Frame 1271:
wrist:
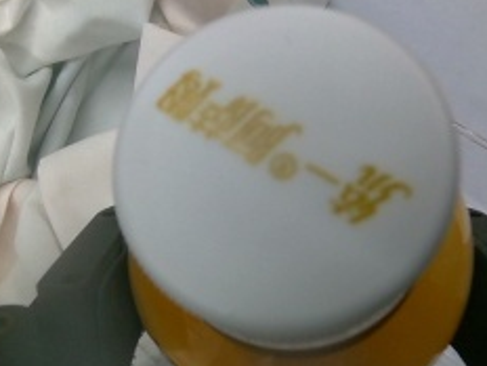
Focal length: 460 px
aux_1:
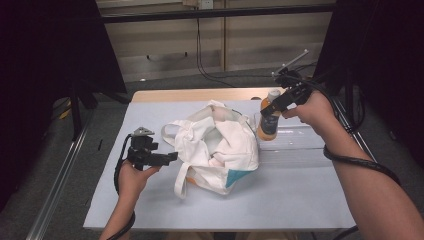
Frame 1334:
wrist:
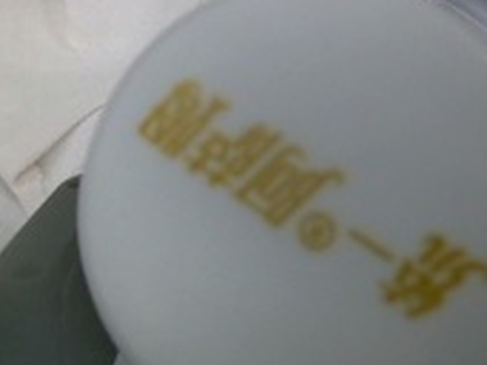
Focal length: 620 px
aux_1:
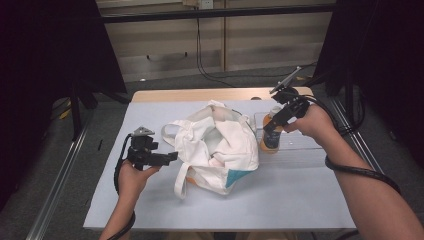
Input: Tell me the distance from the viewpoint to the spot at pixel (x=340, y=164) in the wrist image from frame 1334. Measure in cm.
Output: 6.9 cm
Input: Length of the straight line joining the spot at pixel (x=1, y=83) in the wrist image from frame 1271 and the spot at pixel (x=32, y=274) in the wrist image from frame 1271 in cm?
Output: 11.7 cm
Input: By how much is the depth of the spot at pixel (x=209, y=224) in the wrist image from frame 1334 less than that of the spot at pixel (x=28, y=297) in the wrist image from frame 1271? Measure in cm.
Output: 16.2 cm
